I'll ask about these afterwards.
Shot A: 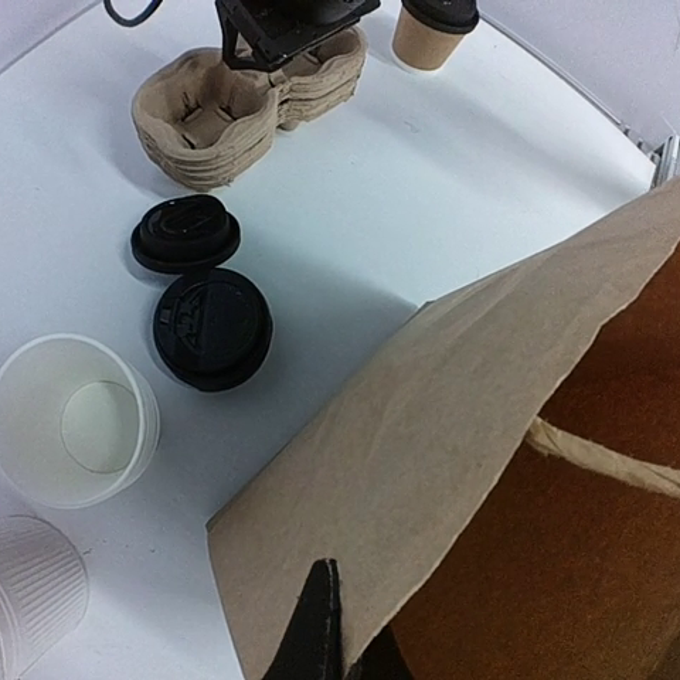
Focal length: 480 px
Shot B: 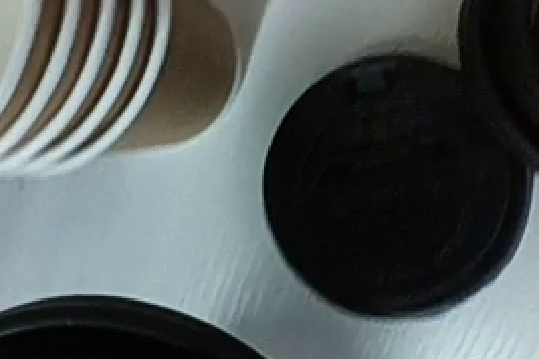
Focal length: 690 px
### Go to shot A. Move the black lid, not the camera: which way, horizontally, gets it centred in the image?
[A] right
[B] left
[A] right

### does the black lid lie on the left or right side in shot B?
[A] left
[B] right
[B] right

